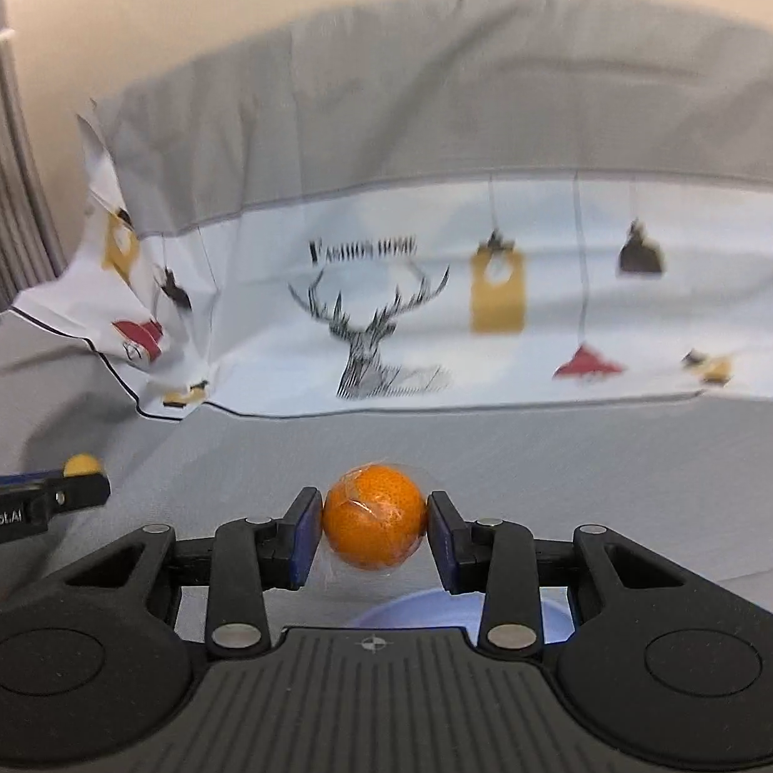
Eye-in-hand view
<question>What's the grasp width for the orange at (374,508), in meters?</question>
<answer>0.032 m</answer>
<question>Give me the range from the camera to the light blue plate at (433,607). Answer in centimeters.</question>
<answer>27.5 cm</answer>
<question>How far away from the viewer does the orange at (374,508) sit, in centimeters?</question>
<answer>13.3 cm</answer>
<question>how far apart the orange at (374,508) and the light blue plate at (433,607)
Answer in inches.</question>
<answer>7.1 in</answer>
